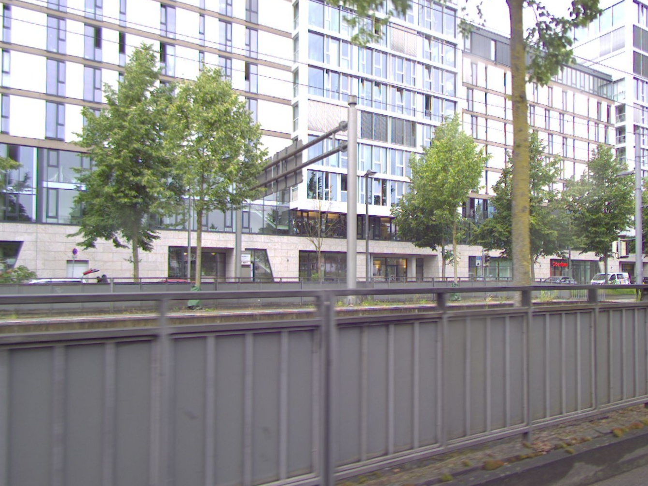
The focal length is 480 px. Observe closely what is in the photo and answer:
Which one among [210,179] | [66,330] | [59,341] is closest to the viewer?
[59,341]

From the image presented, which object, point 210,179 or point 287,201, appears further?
point 287,201

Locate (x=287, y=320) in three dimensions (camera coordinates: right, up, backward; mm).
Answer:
(-932, -1907, -12203)

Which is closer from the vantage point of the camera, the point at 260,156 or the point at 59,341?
the point at 59,341

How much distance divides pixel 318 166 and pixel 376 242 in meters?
9.78

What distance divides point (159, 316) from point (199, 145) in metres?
5.31

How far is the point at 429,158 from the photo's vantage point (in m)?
17.8

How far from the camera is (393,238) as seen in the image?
156 feet

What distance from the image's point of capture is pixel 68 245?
30.8 m

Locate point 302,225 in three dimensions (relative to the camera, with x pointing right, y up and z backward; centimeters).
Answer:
(-190, 148, -4314)

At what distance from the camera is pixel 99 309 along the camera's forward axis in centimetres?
1276

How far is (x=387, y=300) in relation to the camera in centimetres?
1619

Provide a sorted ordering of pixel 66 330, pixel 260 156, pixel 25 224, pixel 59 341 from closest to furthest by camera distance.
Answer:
pixel 59 341
pixel 66 330
pixel 260 156
pixel 25 224

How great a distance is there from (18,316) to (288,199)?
32.7m

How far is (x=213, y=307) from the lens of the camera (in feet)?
43.0

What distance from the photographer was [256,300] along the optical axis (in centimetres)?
1504

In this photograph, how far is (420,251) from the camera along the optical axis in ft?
171

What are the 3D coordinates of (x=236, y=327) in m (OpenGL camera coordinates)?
(-2.03, -1.90, -11.06)

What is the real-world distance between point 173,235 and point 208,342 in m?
30.6

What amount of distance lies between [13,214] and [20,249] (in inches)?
277

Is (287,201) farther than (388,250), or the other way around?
(388,250)

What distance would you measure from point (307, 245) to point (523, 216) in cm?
3940

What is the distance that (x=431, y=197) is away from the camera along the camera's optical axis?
18.5 meters
